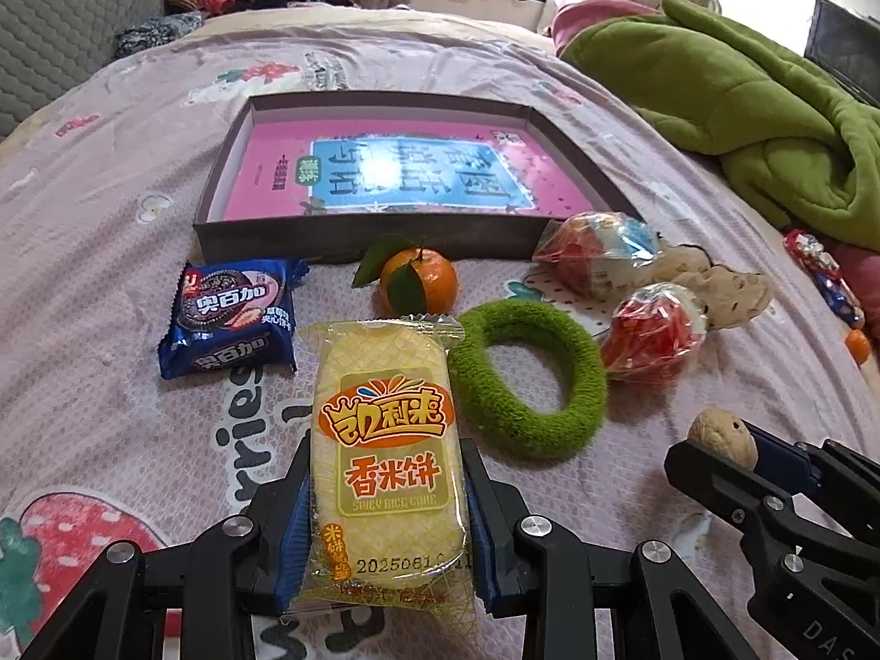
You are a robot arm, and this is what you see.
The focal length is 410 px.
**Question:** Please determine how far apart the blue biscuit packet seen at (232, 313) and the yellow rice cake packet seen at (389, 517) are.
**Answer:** About 12.2 cm

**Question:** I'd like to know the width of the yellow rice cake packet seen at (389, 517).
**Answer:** About 3.8 cm

